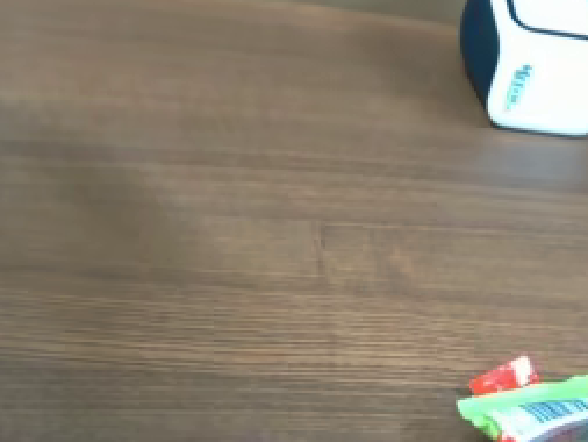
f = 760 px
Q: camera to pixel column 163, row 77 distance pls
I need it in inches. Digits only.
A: 19.0
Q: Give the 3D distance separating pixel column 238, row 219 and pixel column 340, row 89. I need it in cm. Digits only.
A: 16.3
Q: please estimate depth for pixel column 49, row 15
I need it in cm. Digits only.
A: 51.9
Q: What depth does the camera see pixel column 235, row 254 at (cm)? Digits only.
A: 36.9
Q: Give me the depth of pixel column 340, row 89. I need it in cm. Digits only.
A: 51.2
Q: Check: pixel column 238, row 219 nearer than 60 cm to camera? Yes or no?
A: yes
